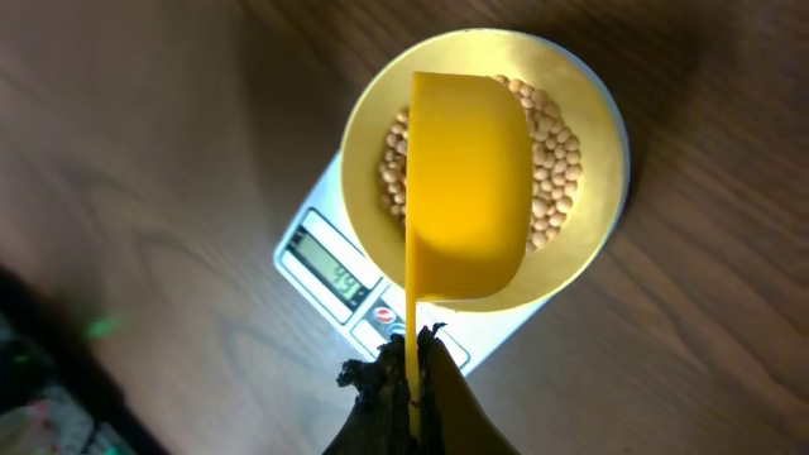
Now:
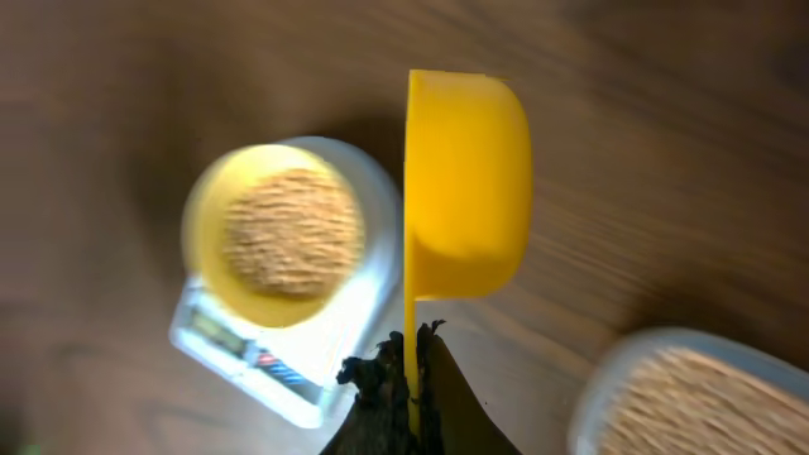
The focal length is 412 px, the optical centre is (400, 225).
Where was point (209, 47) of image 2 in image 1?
out of view
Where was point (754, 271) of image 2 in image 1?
out of view
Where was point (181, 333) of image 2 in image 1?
[284, 253]
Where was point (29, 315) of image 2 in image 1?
[112, 187]
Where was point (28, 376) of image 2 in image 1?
[106, 252]
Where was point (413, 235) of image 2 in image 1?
moved
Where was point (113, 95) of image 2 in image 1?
out of view
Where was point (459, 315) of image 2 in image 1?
[662, 330]
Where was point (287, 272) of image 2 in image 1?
hidden
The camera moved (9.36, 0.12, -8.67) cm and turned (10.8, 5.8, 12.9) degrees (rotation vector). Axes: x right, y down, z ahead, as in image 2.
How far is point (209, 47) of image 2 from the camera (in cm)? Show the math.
In image 1: out of view, so can't triangulate
Depth by eye ≈ 36.1 cm
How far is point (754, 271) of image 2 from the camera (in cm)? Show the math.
In image 1: out of view, so can't triangulate
Depth by eye ≈ 27.6 cm
